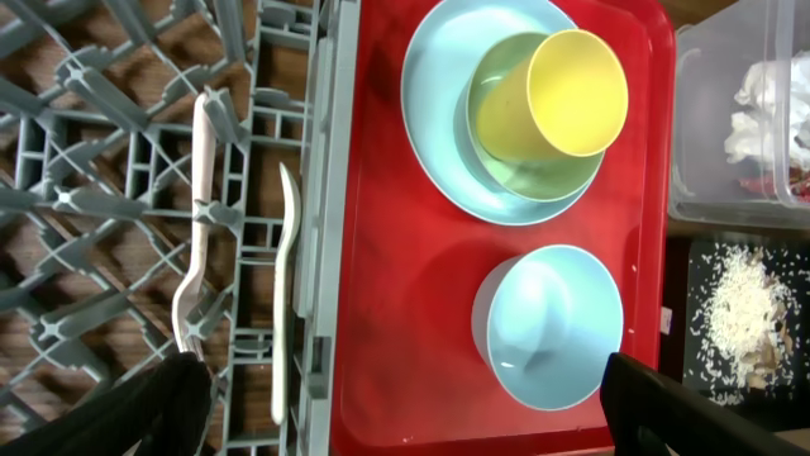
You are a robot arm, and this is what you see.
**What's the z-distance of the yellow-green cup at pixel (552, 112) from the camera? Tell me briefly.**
11.2 inches, roughly.

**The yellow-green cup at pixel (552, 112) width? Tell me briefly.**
Probably around 3.5 inches.

